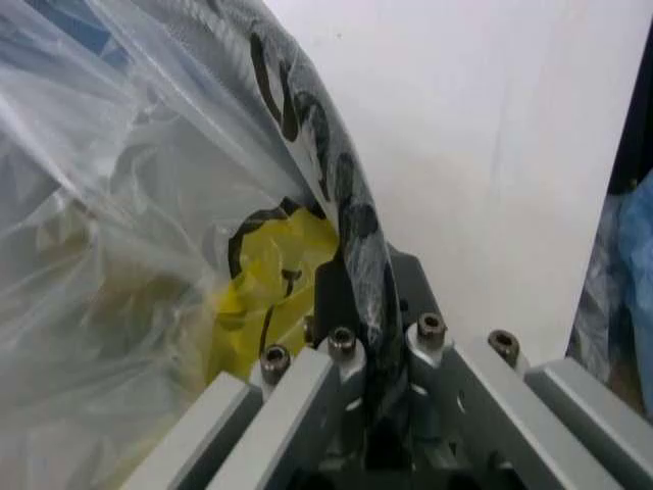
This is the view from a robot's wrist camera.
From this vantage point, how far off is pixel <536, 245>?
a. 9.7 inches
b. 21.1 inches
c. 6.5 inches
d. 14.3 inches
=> d. 14.3 inches
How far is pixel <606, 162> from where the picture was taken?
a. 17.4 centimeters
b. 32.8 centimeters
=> b. 32.8 centimeters
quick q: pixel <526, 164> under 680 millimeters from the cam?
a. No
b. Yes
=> b. Yes
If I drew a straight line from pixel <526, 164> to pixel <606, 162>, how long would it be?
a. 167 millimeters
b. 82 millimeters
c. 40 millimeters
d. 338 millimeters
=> b. 82 millimeters
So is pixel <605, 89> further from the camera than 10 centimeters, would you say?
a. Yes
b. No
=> a. Yes
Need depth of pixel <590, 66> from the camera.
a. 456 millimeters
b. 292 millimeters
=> b. 292 millimeters
